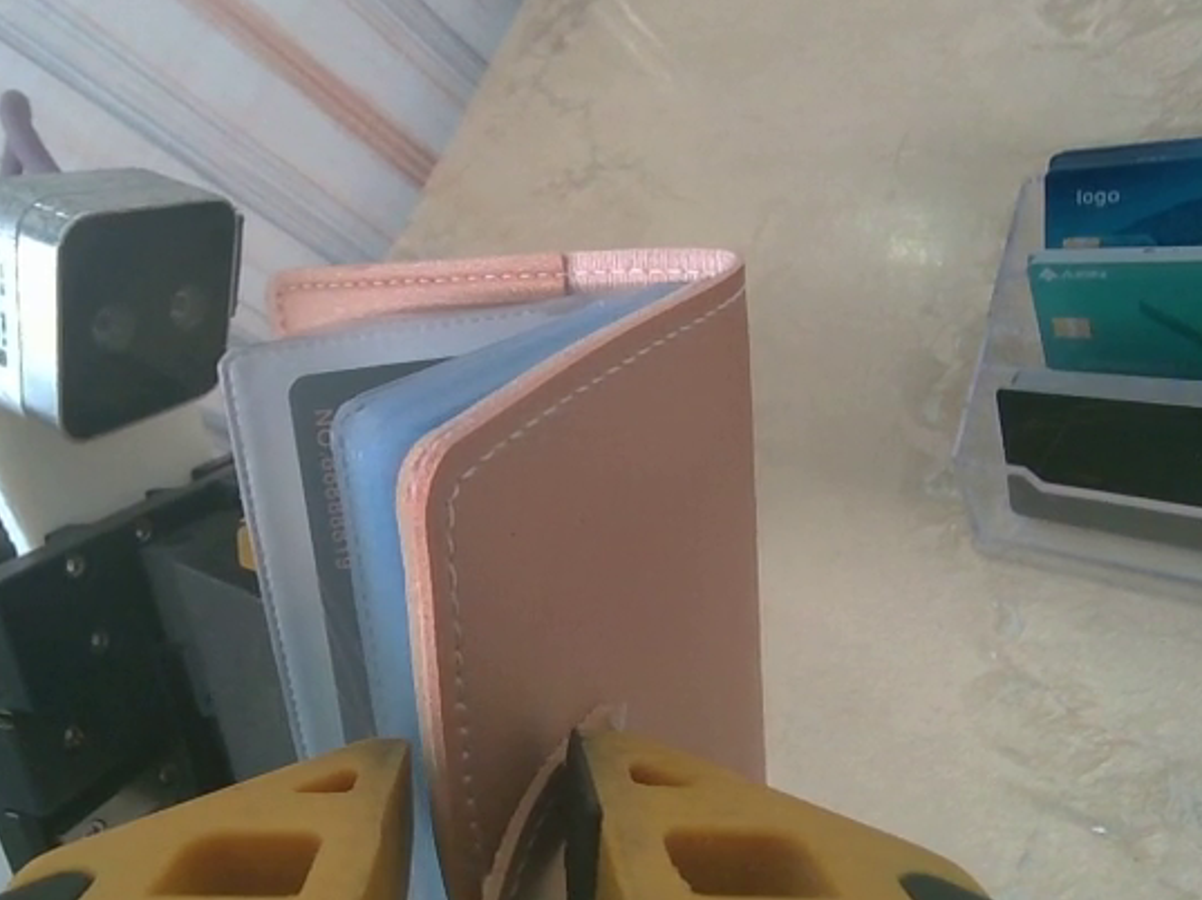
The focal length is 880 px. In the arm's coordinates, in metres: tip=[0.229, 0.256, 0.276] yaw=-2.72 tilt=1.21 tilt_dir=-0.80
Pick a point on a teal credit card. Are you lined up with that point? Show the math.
Teal credit card: pixel (1118, 310)
Going straight down, the gripper lands at: (495, 773)
Error right in the picture ≈ 0.074 m
Error up in the picture ≈ 0.168 m
Picture right, in the arm's axes = (cos(yaw), sin(yaw)) = (cos(-2.72), sin(-2.72)) = (-0.912, -0.409)
Picture up, in the arm's axes = (-sin(yaw), cos(yaw)) = (0.409, -0.912)
Move = error right × picture right + error up × picture up = 0.074 × (-0.912, -0.409) + 0.168 × (0.409, -0.912) = (0.001, -0.183) m
New position = tip + move = (0.229, 0.256) + (0.001, -0.183) = (0.230, 0.073) m
Distance to move = √(0.001² + (-0.183)²) = 0.183 m
Lined up (within 0.02 m)? 0.183 ≥ 0.02, so no
